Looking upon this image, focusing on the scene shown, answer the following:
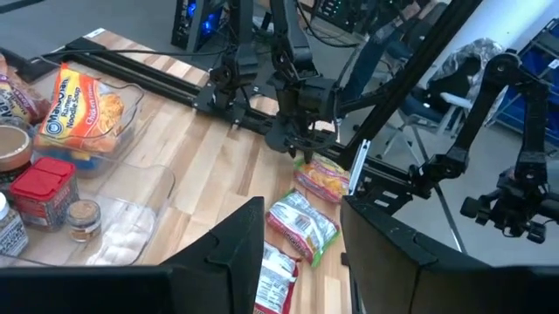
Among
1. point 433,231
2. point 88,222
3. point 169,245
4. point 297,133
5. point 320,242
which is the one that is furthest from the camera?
point 433,231

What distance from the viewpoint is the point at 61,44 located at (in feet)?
6.39

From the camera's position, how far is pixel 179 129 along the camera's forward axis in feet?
2.12

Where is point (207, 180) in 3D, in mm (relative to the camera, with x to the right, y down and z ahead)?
(-151, 42, 580)

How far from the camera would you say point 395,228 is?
0.250 ft

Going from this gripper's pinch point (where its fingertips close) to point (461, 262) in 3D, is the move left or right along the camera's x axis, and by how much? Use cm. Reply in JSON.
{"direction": "right", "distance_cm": 2.8}

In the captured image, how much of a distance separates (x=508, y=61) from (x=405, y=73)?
198 millimetres

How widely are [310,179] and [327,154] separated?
0.489ft

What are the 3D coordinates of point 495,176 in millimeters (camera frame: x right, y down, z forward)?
(2527, 198, 3303)

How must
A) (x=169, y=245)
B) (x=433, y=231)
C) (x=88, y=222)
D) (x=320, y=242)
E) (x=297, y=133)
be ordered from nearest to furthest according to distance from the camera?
(x=88, y=222), (x=169, y=245), (x=320, y=242), (x=297, y=133), (x=433, y=231)

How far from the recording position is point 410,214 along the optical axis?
220.7cm

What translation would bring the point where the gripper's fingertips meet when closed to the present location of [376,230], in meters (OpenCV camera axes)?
(0.015, 0.000, -0.033)

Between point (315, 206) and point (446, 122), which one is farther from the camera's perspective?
point (446, 122)

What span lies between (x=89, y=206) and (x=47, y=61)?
1.420ft

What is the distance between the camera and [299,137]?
60.7 centimetres

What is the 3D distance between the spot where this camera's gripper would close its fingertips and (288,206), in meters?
0.46

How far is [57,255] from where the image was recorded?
0.39 meters

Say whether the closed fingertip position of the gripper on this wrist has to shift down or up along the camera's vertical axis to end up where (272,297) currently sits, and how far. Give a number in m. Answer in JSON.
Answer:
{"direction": "down", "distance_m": 0.190}

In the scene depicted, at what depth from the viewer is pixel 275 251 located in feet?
1.57

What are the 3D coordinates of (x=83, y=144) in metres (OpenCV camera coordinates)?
(-0.327, -0.026, 0.464)

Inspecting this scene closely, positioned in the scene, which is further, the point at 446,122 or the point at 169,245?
the point at 446,122

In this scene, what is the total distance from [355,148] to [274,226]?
1.092 ft

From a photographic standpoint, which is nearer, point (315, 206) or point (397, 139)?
point (315, 206)

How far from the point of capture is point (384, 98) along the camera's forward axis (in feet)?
2.13

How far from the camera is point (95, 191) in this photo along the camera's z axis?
47.0cm

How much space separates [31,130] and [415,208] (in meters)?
2.40

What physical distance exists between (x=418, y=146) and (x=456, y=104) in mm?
744
